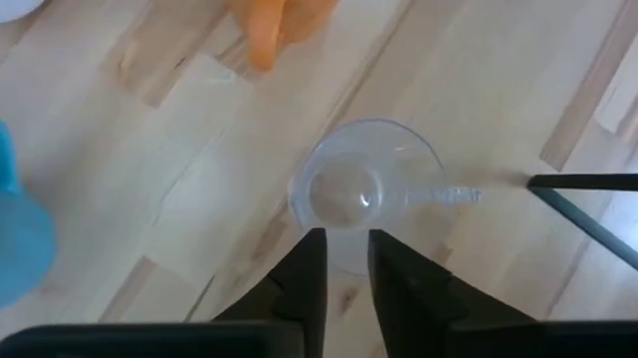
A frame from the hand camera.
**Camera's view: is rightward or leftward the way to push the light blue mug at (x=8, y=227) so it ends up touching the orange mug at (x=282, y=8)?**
rightward

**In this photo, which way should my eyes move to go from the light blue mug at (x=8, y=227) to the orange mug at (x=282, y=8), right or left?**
right

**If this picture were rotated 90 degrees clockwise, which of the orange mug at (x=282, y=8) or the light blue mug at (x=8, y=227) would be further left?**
the light blue mug

